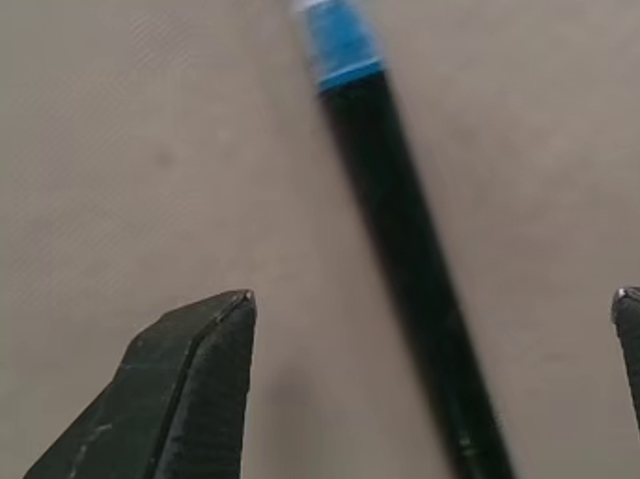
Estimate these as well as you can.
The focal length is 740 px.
1. Which one is deeper in the image, the surface at (273, 427) or the surface at (66, 476)? Answer in JSON.
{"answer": "surface at (273, 427)"}
2. Find the depth of the surface at (187, 301). [cm] Answer in JSON.
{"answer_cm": 11.3}
3. How far back from the surface at (148, 356) is the surface at (25, 243) along the optical axis, in cm? Answer in JSON.
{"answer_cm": 2.9}
4. Report the depth value at the pen at pixel (418, 261). [cm] Answer in JSON.
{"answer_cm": 11.6}
5. What is the depth value of the surface at (510, 118), in cm? Answer in JSON.
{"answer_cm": 11.9}
